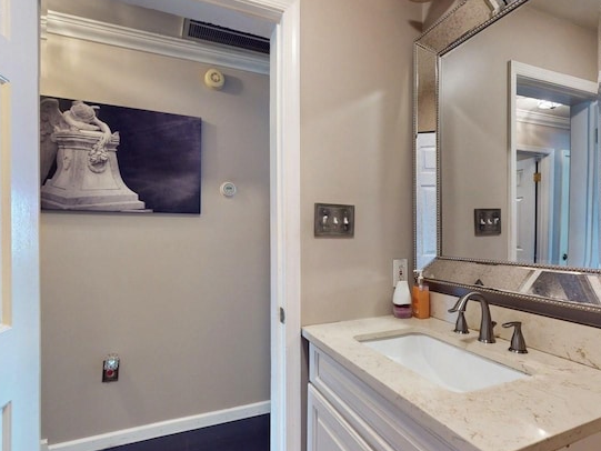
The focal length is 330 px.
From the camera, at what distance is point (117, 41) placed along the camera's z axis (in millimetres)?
1926

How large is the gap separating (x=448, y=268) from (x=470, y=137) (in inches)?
20.3

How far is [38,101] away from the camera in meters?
0.94

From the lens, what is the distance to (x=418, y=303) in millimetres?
1378

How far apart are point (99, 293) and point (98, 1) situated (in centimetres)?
155

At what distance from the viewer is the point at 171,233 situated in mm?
2048

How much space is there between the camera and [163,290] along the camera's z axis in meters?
2.04

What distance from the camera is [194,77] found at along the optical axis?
6.92 ft

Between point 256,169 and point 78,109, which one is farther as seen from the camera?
point 256,169

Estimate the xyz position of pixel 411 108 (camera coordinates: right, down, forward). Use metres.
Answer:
(0.49, -0.52, 1.46)

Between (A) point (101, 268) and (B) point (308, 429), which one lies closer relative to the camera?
(B) point (308, 429)

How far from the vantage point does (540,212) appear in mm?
1041

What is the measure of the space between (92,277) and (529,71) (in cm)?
225

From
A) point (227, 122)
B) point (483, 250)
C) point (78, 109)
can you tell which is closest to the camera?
point (483, 250)

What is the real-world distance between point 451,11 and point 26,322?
175 cm

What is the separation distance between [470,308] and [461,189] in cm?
46

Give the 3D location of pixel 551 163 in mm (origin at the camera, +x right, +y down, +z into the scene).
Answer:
(776, -191, 1010)

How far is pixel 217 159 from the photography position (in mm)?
2150

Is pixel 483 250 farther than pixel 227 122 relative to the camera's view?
No

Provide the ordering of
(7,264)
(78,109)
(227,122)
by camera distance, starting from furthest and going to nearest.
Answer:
(227,122), (78,109), (7,264)

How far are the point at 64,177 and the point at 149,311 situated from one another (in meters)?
0.88

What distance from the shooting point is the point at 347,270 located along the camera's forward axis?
1350 mm

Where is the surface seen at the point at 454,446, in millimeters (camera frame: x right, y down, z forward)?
(278, 396, 591)
